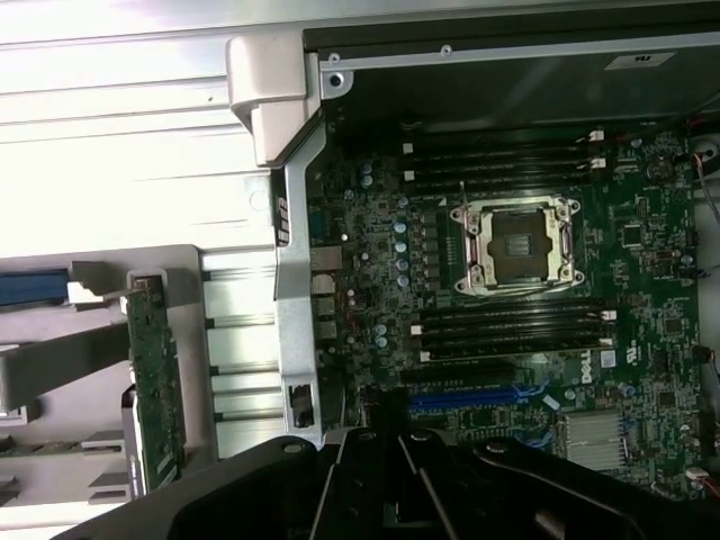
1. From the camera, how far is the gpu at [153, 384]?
30.4 cm
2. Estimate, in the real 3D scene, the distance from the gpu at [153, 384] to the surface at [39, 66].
28.0 cm
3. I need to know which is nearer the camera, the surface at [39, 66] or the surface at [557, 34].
the surface at [557, 34]
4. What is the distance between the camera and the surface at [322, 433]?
20.3 cm
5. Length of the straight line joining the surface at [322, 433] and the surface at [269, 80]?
16.1 cm
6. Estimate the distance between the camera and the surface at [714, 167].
35.7 cm
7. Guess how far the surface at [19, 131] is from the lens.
36.3 cm
